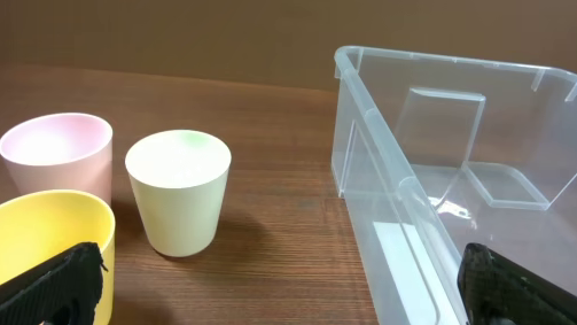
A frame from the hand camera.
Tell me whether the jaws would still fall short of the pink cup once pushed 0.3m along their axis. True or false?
false
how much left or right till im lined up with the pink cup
left by 0.197m
